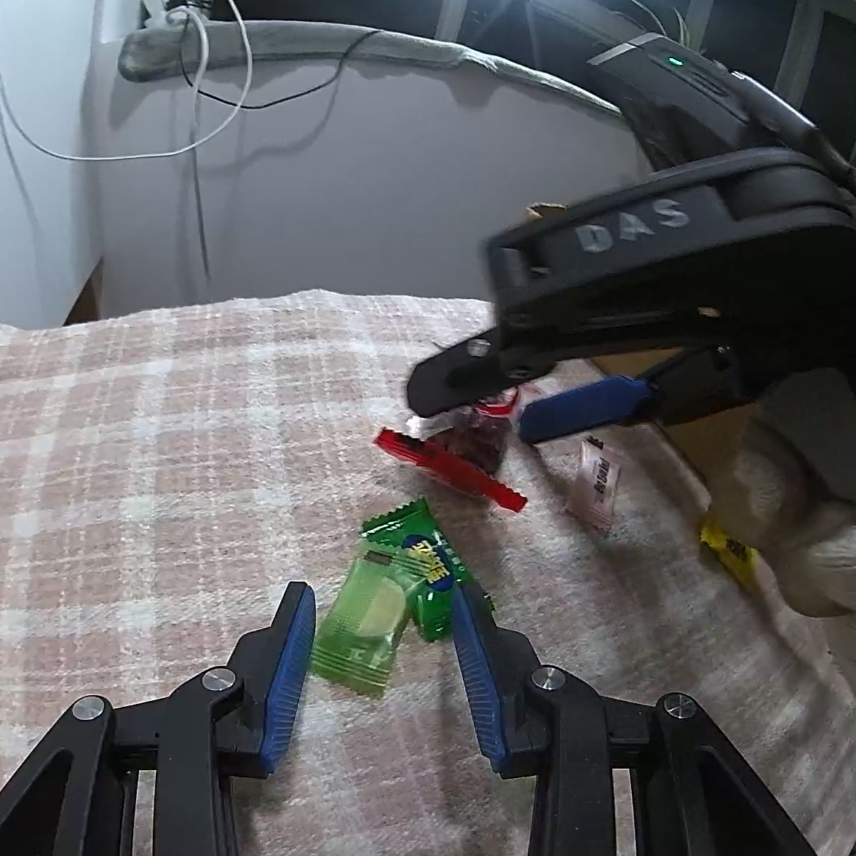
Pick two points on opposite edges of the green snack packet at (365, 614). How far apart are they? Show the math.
True size ≈ 2.1 cm
Edges: (332, 602), (403, 628)
Size in the image = √((403 - 332)² + (628 - 602)²) = 76 px
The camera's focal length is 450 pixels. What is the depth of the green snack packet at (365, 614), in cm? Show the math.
Depth = focal length · true size / size in the image = 450 · 2.1 / 76 = 12.4 cm
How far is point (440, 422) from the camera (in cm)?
14.8
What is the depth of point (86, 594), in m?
0.112
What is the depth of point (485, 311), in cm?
25.1
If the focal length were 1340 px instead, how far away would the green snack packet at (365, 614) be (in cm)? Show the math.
Depth = focal length · true size / size in the image = 1340 · 2.1 / 76 = 37.0 cm
